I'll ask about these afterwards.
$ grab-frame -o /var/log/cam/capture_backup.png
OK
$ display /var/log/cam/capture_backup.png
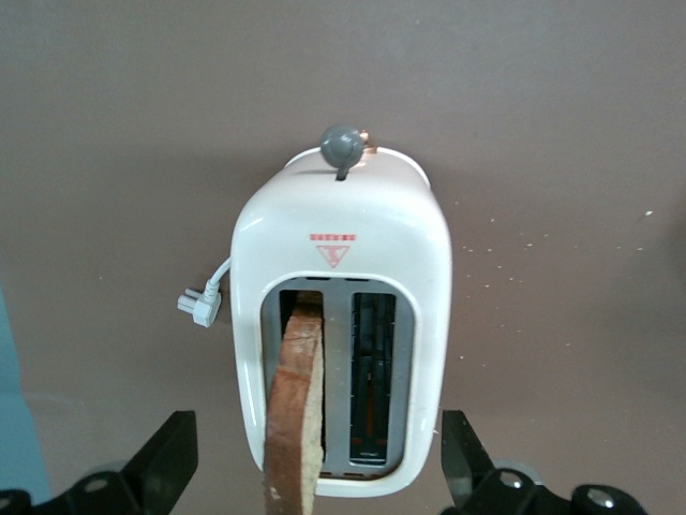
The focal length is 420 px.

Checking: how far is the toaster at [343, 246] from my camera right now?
About 220 mm.
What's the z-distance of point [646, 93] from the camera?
About 331 mm.
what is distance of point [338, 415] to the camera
About 269 mm.
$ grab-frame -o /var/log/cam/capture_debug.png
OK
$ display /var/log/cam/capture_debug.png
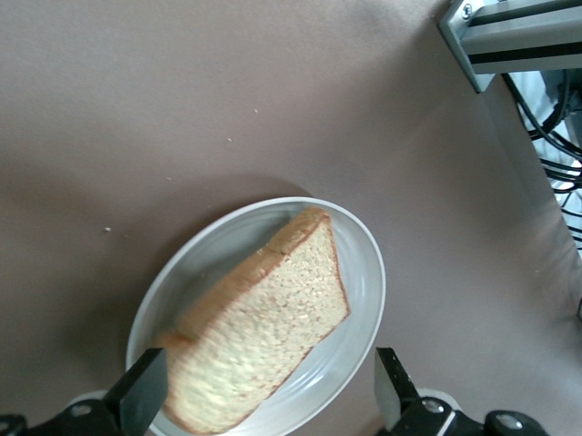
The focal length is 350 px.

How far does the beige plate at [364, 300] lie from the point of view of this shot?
About 301 mm.
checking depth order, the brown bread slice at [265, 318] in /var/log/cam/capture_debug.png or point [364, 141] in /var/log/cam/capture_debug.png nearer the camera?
The brown bread slice at [265, 318] in /var/log/cam/capture_debug.png.
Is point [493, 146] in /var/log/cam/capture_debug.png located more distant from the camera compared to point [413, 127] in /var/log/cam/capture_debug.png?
Yes.
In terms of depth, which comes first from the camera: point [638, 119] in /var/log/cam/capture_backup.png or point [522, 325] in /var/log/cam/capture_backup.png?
Point [638, 119] in /var/log/cam/capture_backup.png.
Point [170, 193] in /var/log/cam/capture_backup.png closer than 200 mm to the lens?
No.
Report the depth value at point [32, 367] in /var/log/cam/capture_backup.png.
About 467 mm.
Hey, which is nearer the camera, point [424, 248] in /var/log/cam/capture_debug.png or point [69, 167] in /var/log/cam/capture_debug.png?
Point [69, 167] in /var/log/cam/capture_debug.png.
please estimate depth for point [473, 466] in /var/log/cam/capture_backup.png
About 114 mm.
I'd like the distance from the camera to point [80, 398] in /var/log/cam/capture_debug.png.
About 220 mm.
